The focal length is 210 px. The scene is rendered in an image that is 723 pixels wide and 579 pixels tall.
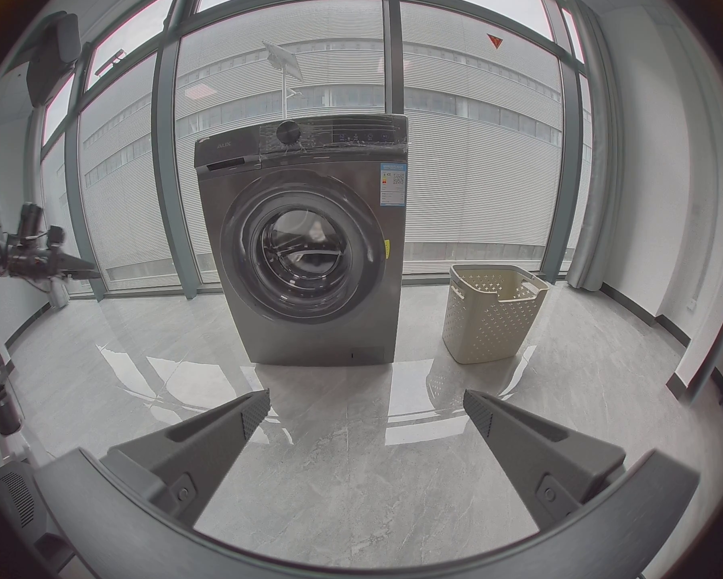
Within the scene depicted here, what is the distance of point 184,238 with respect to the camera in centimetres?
119.0

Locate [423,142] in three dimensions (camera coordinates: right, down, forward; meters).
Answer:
(0.368, -0.870, 1.047)

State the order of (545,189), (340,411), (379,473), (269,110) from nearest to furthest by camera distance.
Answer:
(379,473)
(340,411)
(269,110)
(545,189)

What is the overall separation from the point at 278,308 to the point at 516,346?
0.961m

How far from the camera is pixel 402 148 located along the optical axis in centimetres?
44.7

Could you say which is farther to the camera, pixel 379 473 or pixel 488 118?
pixel 488 118

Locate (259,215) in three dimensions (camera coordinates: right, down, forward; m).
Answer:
(-0.283, -0.204, 0.524)

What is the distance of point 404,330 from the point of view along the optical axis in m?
1.006

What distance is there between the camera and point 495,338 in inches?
28.26

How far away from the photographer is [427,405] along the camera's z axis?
639mm

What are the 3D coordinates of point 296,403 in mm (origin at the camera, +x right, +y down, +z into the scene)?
(-226, 394, 650)

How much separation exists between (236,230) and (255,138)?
0.261 m

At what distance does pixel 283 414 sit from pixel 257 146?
797 millimetres

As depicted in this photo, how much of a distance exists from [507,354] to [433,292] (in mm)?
651

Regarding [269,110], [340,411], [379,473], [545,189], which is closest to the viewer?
[379,473]

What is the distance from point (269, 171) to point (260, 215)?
12.3cm

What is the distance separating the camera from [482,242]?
4.602 ft

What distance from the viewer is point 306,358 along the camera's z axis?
0.768 meters

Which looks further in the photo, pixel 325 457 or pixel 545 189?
pixel 545 189

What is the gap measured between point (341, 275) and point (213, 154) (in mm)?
506

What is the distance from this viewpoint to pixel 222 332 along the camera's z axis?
979 mm

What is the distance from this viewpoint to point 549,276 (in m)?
1.472

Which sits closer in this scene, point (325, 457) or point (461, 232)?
point (325, 457)
